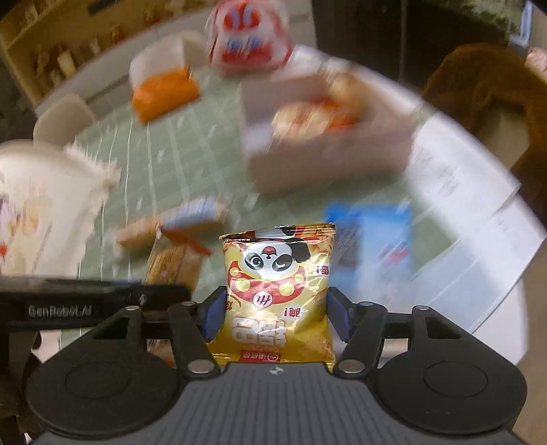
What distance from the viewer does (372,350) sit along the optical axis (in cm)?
6.1

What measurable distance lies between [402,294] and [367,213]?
0.09 meters

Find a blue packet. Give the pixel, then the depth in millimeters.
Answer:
(376, 233), 233 millimeters

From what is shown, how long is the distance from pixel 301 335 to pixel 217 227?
19.3cm

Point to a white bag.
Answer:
[41, 212]

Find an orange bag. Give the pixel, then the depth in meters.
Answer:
(164, 92), 0.463 meters

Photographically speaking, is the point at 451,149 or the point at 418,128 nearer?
the point at 451,149

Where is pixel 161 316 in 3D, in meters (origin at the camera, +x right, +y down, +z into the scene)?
(-0.043, 0.031, 0.084)

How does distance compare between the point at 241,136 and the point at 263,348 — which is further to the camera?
the point at 241,136

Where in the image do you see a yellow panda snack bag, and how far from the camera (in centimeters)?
[279,294], 11.5 centimeters

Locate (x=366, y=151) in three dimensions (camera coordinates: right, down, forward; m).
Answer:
(0.101, -0.091, 0.267)

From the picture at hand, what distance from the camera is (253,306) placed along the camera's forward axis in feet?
0.38

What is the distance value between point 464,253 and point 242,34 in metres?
0.59

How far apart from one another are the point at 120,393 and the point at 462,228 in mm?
314

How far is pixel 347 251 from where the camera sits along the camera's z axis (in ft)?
0.75

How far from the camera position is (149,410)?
0.04 metres

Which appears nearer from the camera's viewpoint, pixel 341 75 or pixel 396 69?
pixel 341 75

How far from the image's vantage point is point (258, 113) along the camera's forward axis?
15.74 inches

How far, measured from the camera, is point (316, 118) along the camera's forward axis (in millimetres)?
331

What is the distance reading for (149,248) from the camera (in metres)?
0.29

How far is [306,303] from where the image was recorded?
11.3 cm
